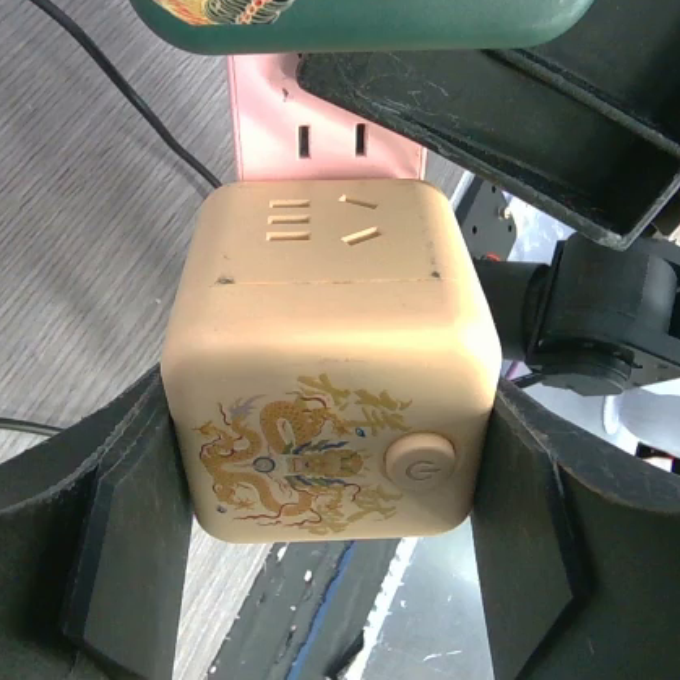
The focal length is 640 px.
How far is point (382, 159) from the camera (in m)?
0.146
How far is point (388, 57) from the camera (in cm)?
12.5
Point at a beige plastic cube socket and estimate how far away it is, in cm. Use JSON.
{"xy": [331, 351], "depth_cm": 10.1}
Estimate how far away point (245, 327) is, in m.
0.102
